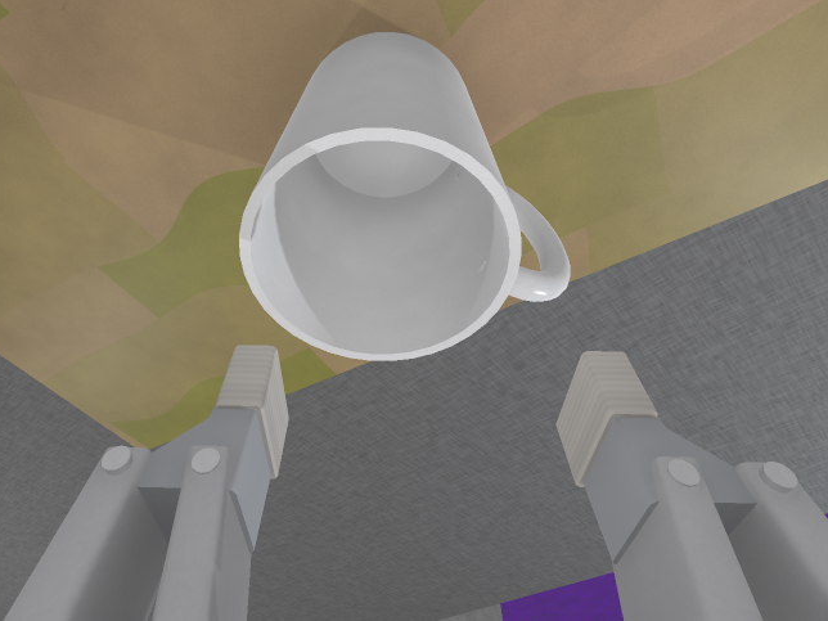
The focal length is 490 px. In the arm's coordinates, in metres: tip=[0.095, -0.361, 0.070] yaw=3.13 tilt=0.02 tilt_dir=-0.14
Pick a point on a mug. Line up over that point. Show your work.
Mug: pixel (390, 211)
Going straight down, the gripper lands at: (410, 152)
Gap right in the image ≈ -0.009 m
Gap up in the image ≈ -0.022 m
Image right, in the arm's axes = (cos(yaw), sin(yaw)) = (cos(3.13), sin(3.13)) = (-1.000, 0.012)
Image up, in the arm's axes = (-sin(yaw), cos(yaw)) = (-0.012, -1.000)
Move = gap right × image right + gap up × image up = -0.009 × (-1.000, 0.012) + (-0.022) × (-0.012, -1.000) = (0.009, 0.022) m
Target = tip + move = (0.095, -0.361) + (0.009, 0.022) = (0.104, -0.339) m
Distance to move = √(0.009² + 0.022²) = 0.024 m
Already lined up (within 0.02 m)? 0.024 ≥ 0.02, so no
